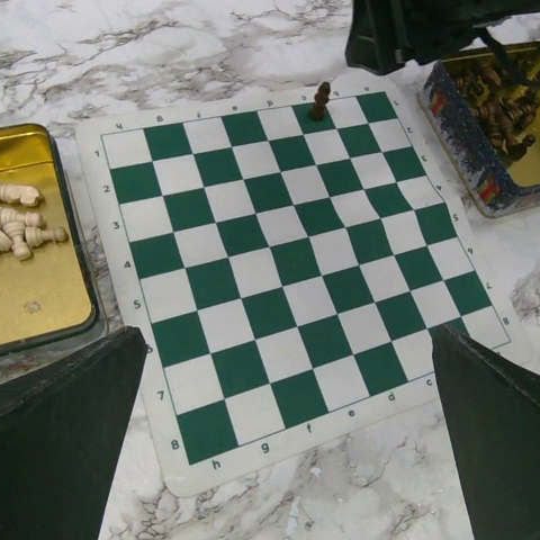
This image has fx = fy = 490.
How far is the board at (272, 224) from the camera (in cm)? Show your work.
Physical span ≈ 33.0 cm
Edges: (224, 101), (353, 429)
Span in the image = √((353 - 224)² + (429 - 101)²) = 352 px
Depth = focal length × physical span / span in the image = 490 × 33.0 / 352 = 45.9 cm
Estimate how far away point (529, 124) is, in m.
0.549
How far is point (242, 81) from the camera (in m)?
0.498
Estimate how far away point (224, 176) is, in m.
0.449
